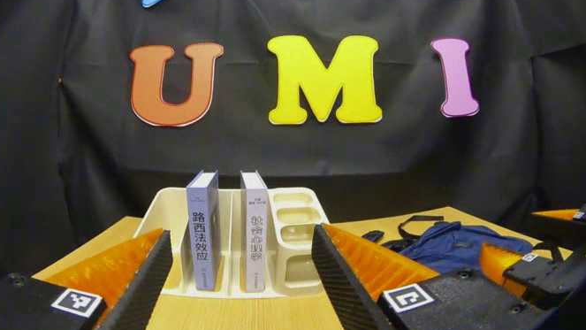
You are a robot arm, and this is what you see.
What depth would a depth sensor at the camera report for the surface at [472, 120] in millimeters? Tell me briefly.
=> Looks like 777 millimetres.
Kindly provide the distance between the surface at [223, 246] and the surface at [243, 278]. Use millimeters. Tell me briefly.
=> I'd say 118 millimetres.
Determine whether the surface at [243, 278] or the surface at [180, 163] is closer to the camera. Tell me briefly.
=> The surface at [243, 278] is in front.
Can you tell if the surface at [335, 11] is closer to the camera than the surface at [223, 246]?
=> No
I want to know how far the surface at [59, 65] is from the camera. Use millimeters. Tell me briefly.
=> Around 619 millimetres.
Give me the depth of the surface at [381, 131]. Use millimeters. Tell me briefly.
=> The camera is 807 millimetres from the surface at [381, 131].
